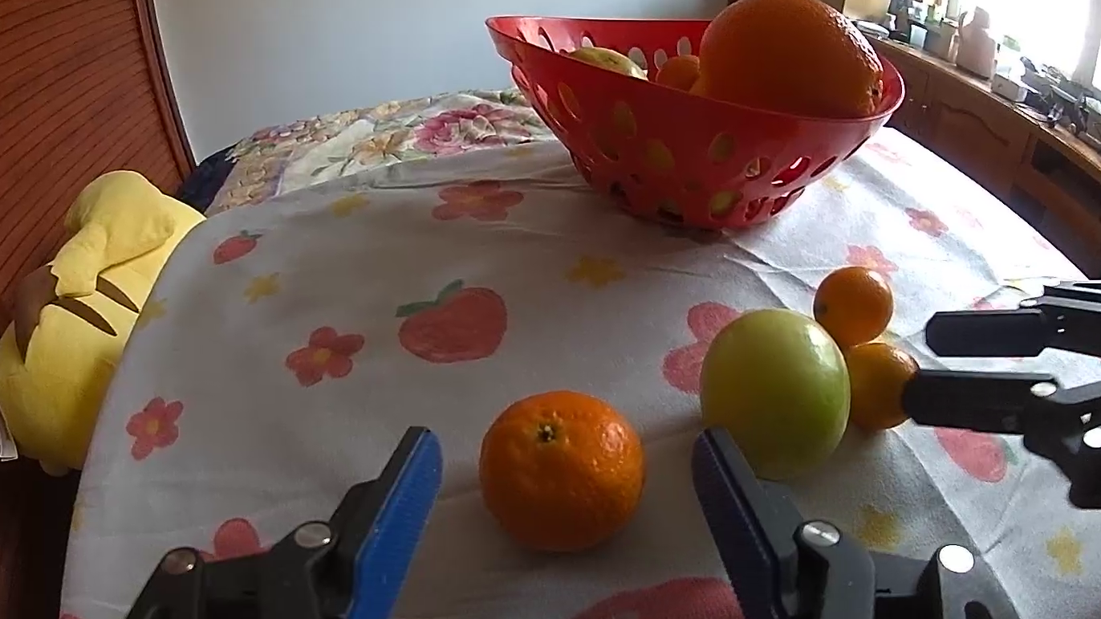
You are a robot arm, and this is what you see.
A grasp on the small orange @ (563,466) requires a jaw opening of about 4.3 cm.
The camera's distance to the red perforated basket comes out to 20.2 cm.
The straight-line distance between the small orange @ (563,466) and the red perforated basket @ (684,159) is 14.2 cm.
